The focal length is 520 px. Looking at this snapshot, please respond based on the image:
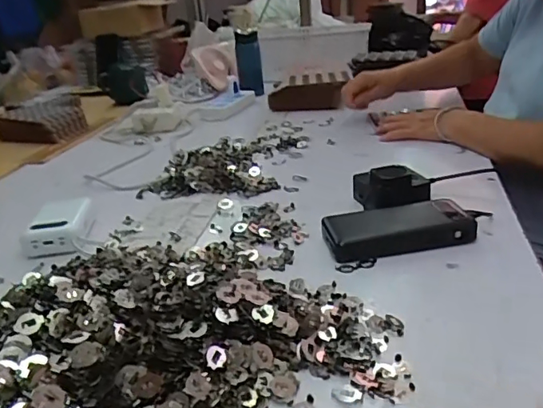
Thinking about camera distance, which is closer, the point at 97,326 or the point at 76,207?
the point at 97,326

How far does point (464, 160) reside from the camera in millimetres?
815

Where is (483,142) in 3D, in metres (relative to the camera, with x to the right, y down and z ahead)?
(0.318, -0.093, 0.772)

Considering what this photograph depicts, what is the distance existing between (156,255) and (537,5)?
76.3cm

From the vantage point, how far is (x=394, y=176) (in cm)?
63.0

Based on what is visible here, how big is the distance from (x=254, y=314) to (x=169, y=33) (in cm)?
158.9

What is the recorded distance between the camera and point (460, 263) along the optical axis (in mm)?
519

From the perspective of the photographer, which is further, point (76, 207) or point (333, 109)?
point (333, 109)

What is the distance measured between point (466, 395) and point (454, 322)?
0.276ft

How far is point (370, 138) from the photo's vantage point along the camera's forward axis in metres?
0.924

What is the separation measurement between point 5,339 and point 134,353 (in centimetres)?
9.2

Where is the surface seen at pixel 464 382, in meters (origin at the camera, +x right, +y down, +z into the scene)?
(0.140, 0.130, 0.374)

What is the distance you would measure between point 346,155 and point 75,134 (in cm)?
62.2

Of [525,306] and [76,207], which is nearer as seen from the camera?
[525,306]

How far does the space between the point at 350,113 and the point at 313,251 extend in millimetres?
543

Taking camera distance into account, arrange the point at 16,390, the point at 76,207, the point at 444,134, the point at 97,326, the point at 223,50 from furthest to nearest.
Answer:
the point at 223,50, the point at 444,134, the point at 76,207, the point at 97,326, the point at 16,390

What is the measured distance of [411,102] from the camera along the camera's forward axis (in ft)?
3.535

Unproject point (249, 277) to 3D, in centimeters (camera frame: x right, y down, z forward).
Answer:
(-2.3, 7.5, 53.2)

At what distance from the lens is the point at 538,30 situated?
0.857 metres

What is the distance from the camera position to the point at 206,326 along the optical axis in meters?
0.399

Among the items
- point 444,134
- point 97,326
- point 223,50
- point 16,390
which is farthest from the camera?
point 223,50

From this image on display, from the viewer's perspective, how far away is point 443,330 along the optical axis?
428 millimetres

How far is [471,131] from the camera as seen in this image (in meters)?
0.805
